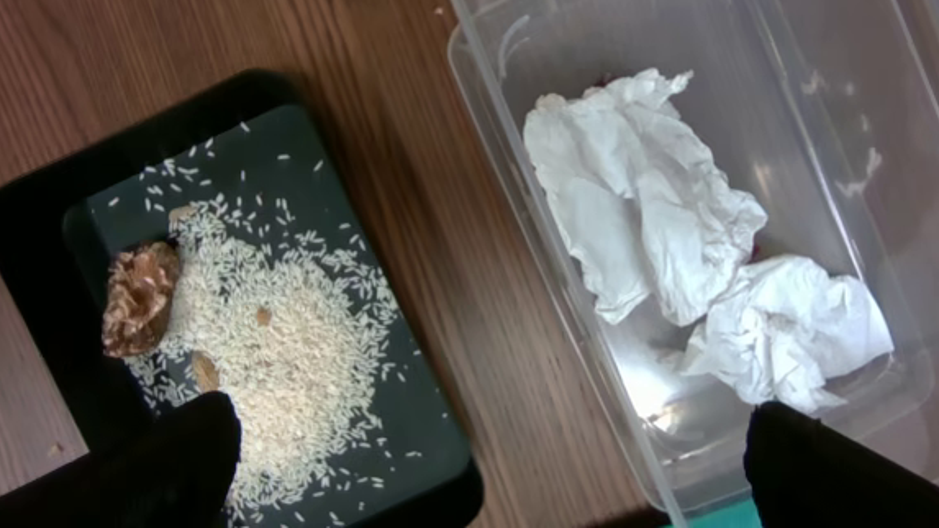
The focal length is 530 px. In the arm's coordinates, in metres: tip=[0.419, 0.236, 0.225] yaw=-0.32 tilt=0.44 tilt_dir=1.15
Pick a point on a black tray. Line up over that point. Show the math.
Black tray: pixel (54, 230)
Going straight down, the gripper lands at: (476, 282)
Error right in the image ≈ -0.250 m
Error up in the image ≈ 0.030 m
Image right, in the arm's axes = (cos(yaw), sin(yaw)) = (cos(-0.32), sin(-0.32)) = (0.949, -0.315)
Image up, in the arm's axes = (-sin(yaw), cos(yaw)) = (0.315, 0.949)
Move = error right * image right + error up * image up = -0.250 * (0.949, -0.315) + 0.030 * (0.315, 0.949) = (-0.228, 0.107) m
New position = tip + move = (0.419, 0.236) + (-0.228, 0.107) = (0.191, 0.343) m
Distance to move = sqrt((-0.228)^2 + 0.107^2) = 0.252 m
Lined up already (within 0.02 m)? 0.252 >= 0.02, so no
